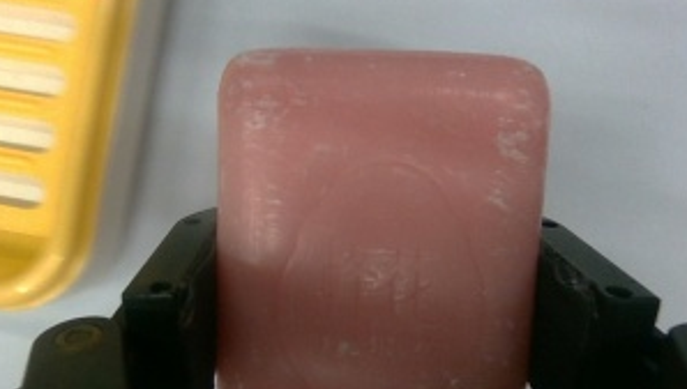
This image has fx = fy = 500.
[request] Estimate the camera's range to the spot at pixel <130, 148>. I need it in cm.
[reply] 16.0 cm
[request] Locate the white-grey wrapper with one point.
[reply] I can't tell, because I don't see any white-grey wrapper.
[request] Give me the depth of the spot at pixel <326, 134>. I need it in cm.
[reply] 6.7 cm
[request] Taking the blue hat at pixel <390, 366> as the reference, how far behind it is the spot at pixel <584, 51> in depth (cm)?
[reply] I don't see any blue hat in this image.
